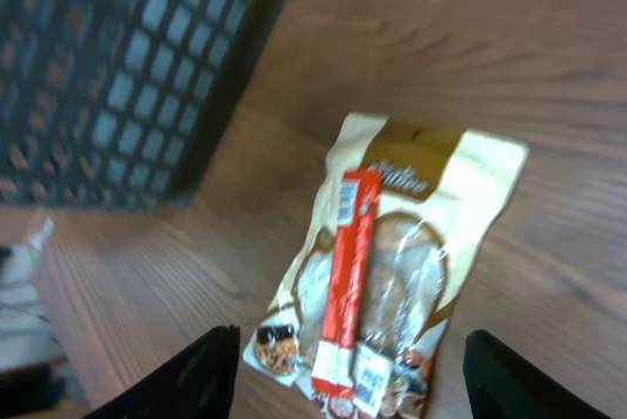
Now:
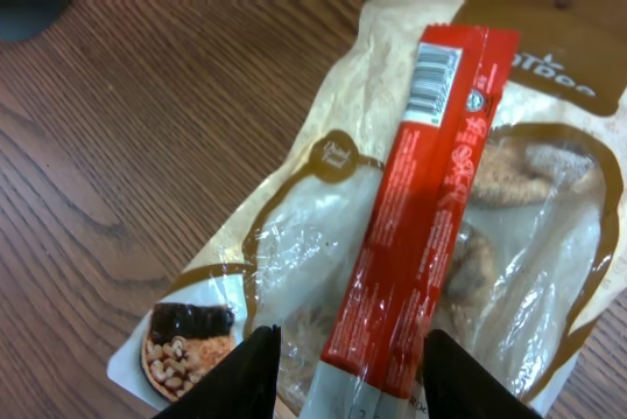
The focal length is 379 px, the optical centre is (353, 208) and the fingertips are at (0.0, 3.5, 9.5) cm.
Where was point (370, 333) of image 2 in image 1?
[335, 324]
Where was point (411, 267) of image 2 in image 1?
[345, 292]
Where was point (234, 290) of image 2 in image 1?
[292, 315]
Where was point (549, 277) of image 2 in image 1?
[417, 284]
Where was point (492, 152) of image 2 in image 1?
[380, 229]
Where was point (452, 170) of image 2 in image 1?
[357, 245]
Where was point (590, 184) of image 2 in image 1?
[423, 236]
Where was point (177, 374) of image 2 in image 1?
[272, 358]
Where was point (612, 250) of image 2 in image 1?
[448, 265]
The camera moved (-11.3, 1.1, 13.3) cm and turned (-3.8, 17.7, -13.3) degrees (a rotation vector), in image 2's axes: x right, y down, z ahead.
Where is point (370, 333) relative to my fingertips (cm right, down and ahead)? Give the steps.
In image 1: (335, 324)
Lens distortion: small
Corrected for the turn = (335, 324) rotated by (3.8, -17.7, 13.3) degrees = (189, 283)
Disparity in x = 189 − 370 = -181 px
Pixels from centre = 189 − 353 = -164 px
Depth = (focal length × move right − pixels from centre × move ahead) ÷ disparity = (379 × (-11.3) − (-164) × 13.3) ÷ (-181) = (-4282.7 − (-2181.2)) ÷ (-181) = -2101.5 ÷ (-181) = 11.6 cm
Right of the camera = (x − centre x) × depth ÷ focal length = (370 − 353) × 11.6 ÷ 379 = 0.5 cm
Down from the camera = (y − centre y) × depth ÷ focal length = (333 − 208) × 11.6 ÷ 379 = 3.8 cm
Offset = (right, down, depth) − fingertips = (0.5, 3.8, 11.6) − (0.0, 3.5, 9.5) = (0.5, 0.3, 2.1) cm
If I closed now, would that point be between the fingertips? no
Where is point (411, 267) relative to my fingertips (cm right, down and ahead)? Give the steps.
In image 1: (345, 292)
Lens distortion: small
Corrected for the turn = (345, 292) rotated by (3.8, -17.7, 13.3) degrees = (207, 252)
Disparity in x = 207 − 411 = -204 px
Pixels from centre = 207 − 353 = -146 px
Depth = (focal length × move right − pixels from centre × move ahead) ÷ disparity = (379 × (-11.3) − (-146) × 13.3) ÷ (-204) = (-4282.7 − (-1941.8)) ÷ (-204) = -2340.9 ÷ (-204) = 11.5 cm
Right of the camera = (x − centre x) × depth ÷ focal length = (411 − 353) × 11.5 ÷ 379 = 1.8 cm
Down from the camera = (y − centre y) × depth ÷ focal length = (267 − 208) × 11.5 ÷ 379 = 1.8 cm
Offset = (right, down, depth) − fingertips = (1.8, 1.8, 11.5) − (0.0, 3.5, 9.5) = (1.8, -1.7, 2.0) cm
If I closed now, would that point be between the fingertips? no
